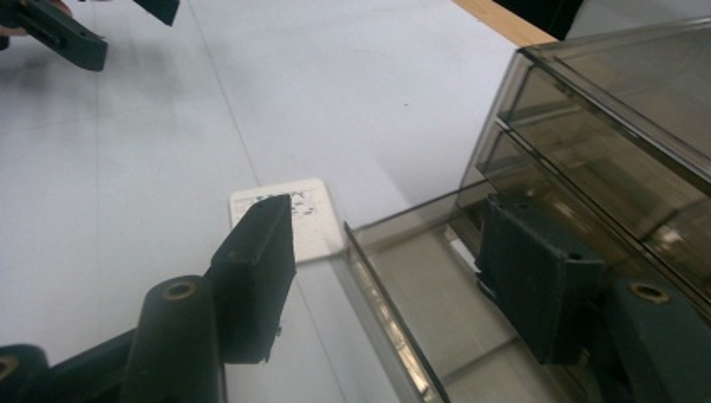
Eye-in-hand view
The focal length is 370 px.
(1) Quick one: depth of the drawer at (403, 284)? Tell me briefly.
Solution: 18.9cm, roughly.
(2) When you look at this photo, can you tell me which of the two, pixel (483, 376) or pixel (659, 249), is positioned farther away from the camera that took it? Answer in a sentence.
Solution: Pixel (483, 376) lies farther out.
(3) From this vantage point, how far off is pixel (316, 289)? Tell me briefly.
Solution: 18.6cm from the camera.
